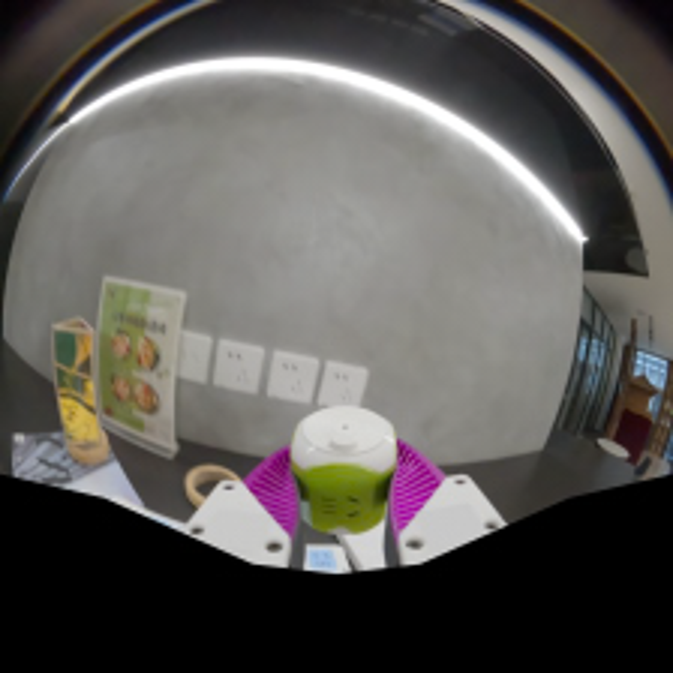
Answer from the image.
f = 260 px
How far does the camera sit from point x=283, y=374, in centimeters? Round it. Digits only.
48
How far does the camera sit from point x=172, y=217, in centimeters? Round it. Digits only.
40
How far does the camera sit from point x=262, y=277, in centimeters? Round it. Digits only.
45
How far does the camera sit from point x=283, y=163, in centimeters? Round it. Digits only.
43
How far does the camera sit from point x=283, y=235, in centimeters? Round it. Digits only.
45
